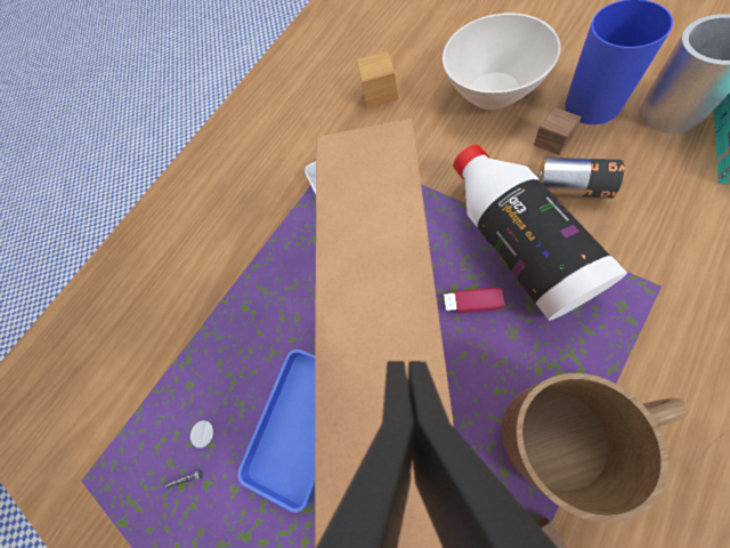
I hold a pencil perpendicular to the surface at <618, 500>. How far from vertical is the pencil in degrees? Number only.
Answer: 90
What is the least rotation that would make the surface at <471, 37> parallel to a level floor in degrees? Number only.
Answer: 66
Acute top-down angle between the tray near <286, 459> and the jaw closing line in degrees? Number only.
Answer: 70
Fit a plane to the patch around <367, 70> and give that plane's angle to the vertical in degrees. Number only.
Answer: 90
